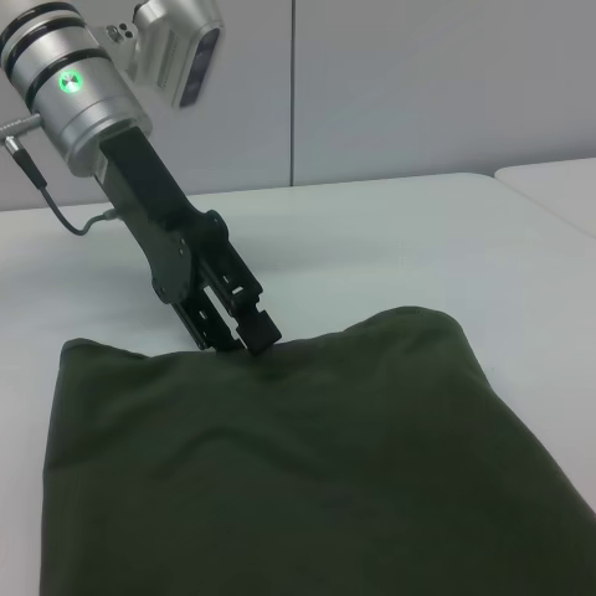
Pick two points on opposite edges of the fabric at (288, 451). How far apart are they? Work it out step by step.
Physical size: about 25.5 cm
Edges: (47, 451), (546, 451)
Apparent size = 546 - 47 = 499 px
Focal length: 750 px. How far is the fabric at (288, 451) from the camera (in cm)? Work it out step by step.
Distance from the camera = focal length * physical size / apparent size = 750 * 25.5 / 499 = 38.3 cm
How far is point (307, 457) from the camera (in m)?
0.384
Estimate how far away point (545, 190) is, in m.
0.753
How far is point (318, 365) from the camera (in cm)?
45.7
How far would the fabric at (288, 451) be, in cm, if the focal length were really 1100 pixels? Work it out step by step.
Distance from the camera = focal length * physical size / apparent size = 1100 * 25.5 / 499 = 56.2 cm
